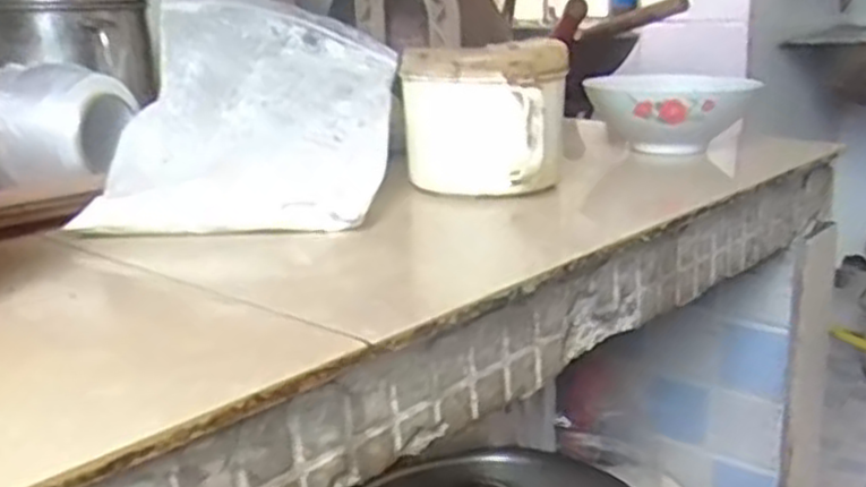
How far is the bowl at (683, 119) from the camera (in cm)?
77.5
